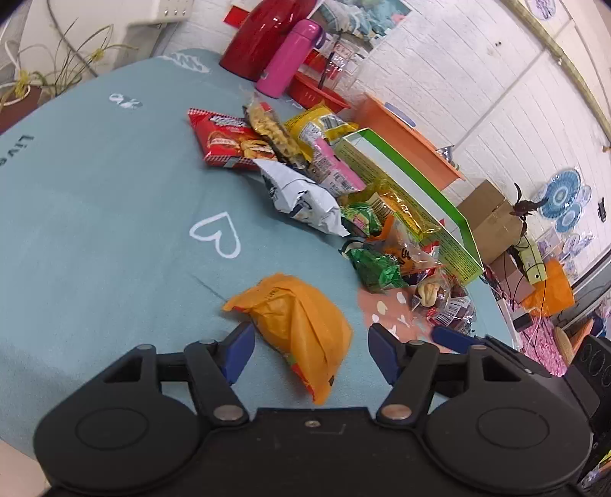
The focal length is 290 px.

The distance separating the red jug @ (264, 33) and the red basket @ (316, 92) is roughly 19.4 cm.
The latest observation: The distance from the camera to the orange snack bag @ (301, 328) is 15.1 cm.
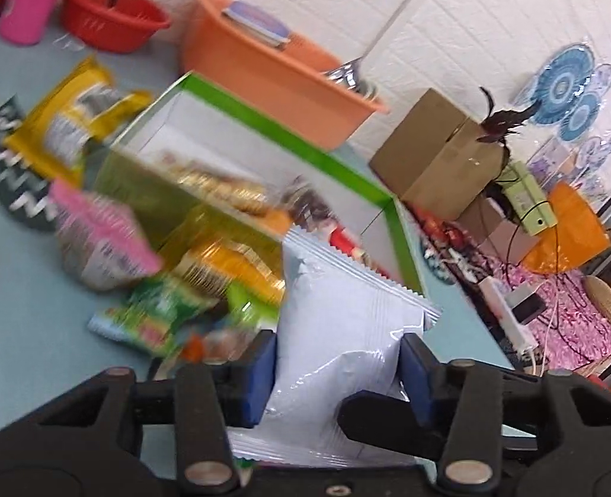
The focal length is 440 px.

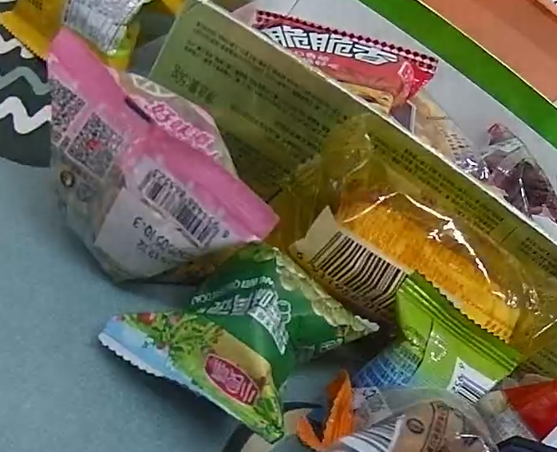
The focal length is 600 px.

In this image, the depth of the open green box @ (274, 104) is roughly 19.6 cm.
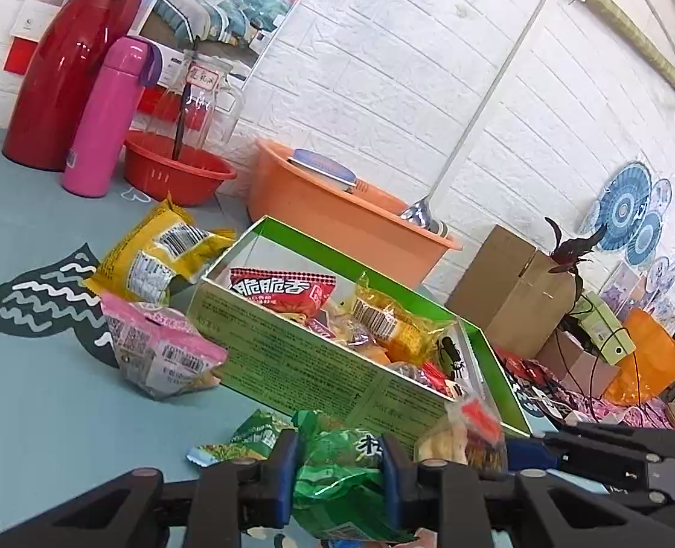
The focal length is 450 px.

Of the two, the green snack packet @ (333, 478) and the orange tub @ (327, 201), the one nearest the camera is the green snack packet.
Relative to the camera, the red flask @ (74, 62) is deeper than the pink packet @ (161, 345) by 21.8 cm.
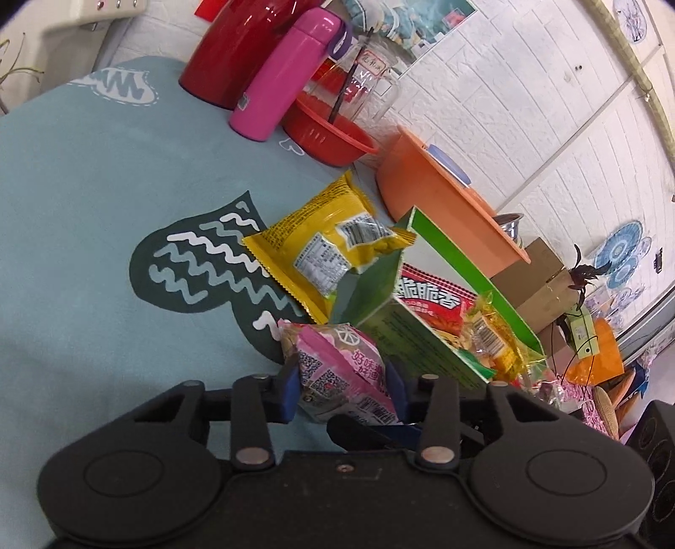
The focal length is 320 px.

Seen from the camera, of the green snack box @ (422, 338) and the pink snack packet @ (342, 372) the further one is the green snack box.
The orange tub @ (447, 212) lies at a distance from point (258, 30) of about 38.2 cm.
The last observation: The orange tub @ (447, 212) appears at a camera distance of 44.1 cm.
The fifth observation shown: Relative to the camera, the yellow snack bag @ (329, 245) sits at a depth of 21.1 cm.
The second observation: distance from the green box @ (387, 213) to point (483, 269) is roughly 60.7 cm
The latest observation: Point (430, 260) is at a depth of 38.0 cm.
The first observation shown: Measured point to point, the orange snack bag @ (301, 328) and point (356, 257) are 15.5 cm apart.
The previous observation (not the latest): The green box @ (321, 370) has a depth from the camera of 29.4 cm.
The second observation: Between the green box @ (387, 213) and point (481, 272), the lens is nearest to the green box @ (387, 213).
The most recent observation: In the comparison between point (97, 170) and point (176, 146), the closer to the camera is point (97, 170).
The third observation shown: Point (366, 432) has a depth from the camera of 13.0 cm.
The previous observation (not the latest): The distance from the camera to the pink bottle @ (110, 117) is 44.6 cm.
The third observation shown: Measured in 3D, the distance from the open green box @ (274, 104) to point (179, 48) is 3.9 cm.
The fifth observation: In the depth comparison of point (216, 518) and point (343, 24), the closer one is point (216, 518).
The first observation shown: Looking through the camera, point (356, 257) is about 29.1 cm away.
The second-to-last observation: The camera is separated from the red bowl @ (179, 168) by 53.6 cm.
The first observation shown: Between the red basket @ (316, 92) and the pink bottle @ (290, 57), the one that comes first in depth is the pink bottle.
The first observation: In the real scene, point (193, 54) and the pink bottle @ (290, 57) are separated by 25.8 cm, point to point.
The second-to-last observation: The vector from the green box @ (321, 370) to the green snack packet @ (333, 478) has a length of 17.2 cm.
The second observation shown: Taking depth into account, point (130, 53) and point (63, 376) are 50.1 cm apart.
